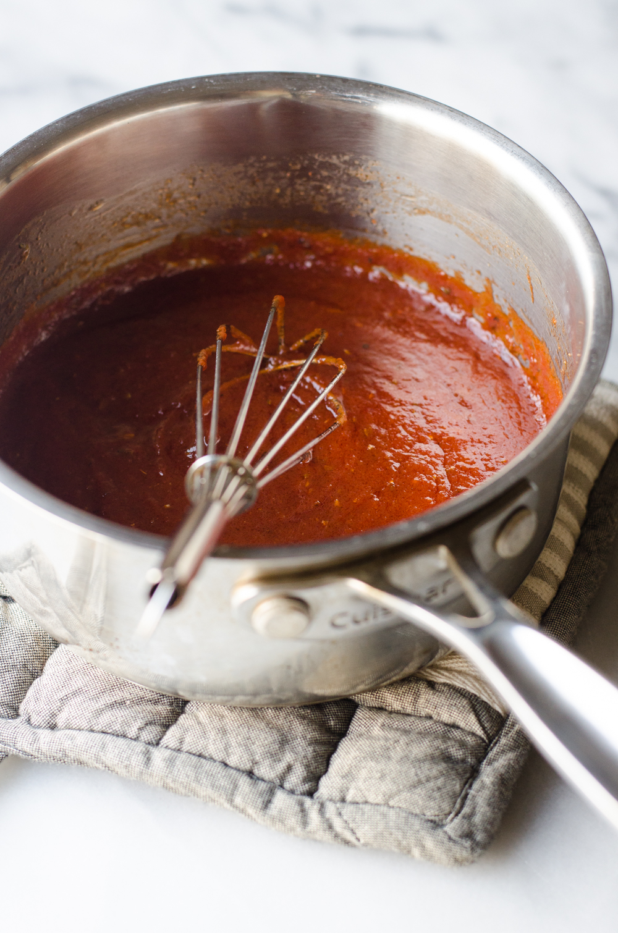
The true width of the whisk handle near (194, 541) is 1.1 centimetres.
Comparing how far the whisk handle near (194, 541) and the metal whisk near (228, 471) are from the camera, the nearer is the whisk handle.
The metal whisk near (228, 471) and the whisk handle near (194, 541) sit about 6.5 centimetres from each other.
